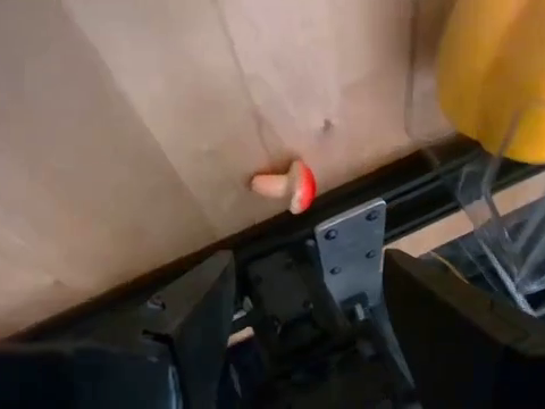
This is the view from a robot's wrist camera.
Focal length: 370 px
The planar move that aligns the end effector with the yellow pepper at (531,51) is 0.089 m to the right and 0.061 m up.
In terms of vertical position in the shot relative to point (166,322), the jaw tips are further up.
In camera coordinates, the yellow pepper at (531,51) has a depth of 0.140 m.
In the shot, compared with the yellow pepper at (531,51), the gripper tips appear lower.
